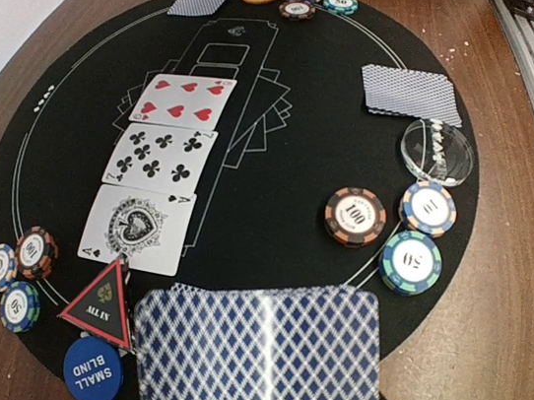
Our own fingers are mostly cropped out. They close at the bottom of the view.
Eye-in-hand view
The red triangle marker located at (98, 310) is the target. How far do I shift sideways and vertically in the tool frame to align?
left by 115 mm, down by 43 mm
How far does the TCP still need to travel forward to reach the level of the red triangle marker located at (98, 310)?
90 mm
